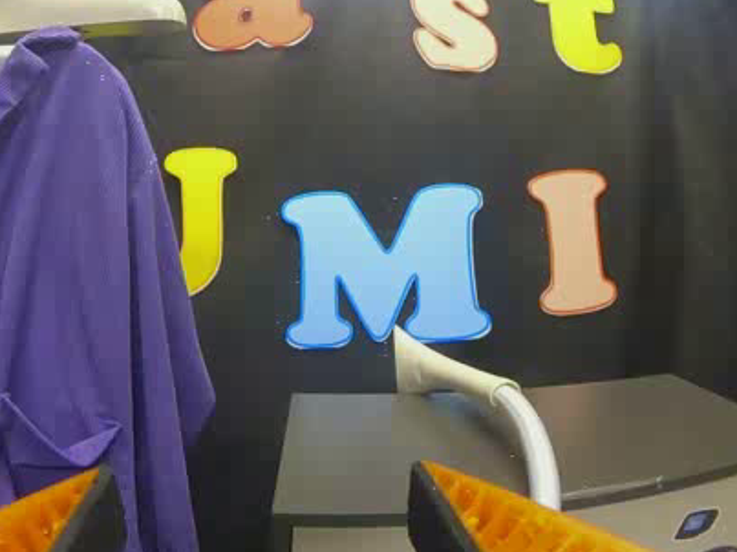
please estimate depth for the spot at pixel (105, 286)
Use cm. Roughly is fine.
43
please estimate depth for the spot at pixel (262, 379)
Use cm. Roughly is fine.
101
please estimate depth for the spot at pixel (392, 114)
Use cm. Roughly is fine.
106
please estimate depth for the spot at pixel (447, 31)
Use cm. Roughly is fine.
108
please estimate depth for the spot at pixel (547, 229)
Use cm. Roughly is fine.
110
please estimate depth for the spot at pixel (434, 298)
Use cm. Roughly is fine.
105
distance the spot at pixel (105, 286) and the spot at pixel (262, 379)
Use cm. Roughly is fine.
62
